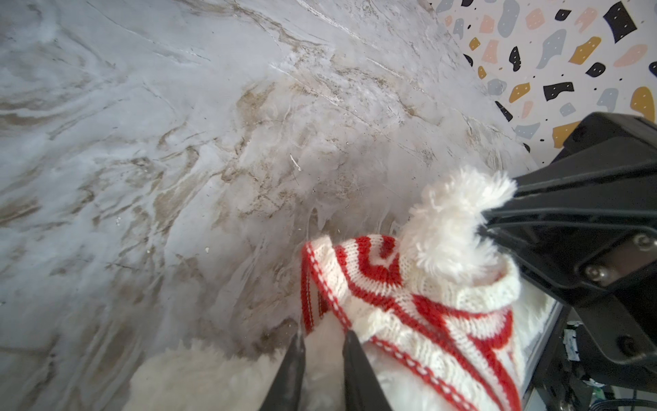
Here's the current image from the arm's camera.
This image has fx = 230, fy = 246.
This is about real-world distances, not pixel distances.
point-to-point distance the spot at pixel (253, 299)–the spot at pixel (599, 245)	7.7 in
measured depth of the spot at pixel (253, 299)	6.9 in
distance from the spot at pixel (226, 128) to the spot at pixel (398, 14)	16.3 in
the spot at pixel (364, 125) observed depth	11.4 in
